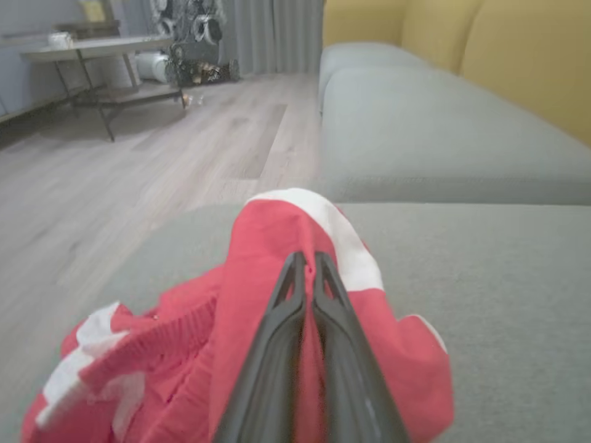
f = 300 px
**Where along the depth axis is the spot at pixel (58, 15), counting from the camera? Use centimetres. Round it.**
About 229 cm.

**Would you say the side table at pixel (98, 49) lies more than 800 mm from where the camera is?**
Yes.

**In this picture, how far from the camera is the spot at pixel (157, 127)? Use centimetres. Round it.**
About 188 cm.

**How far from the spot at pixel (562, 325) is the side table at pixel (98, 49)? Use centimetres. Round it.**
About 196 cm.

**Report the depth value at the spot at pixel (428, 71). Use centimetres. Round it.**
About 118 cm.

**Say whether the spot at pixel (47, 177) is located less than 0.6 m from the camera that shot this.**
No.

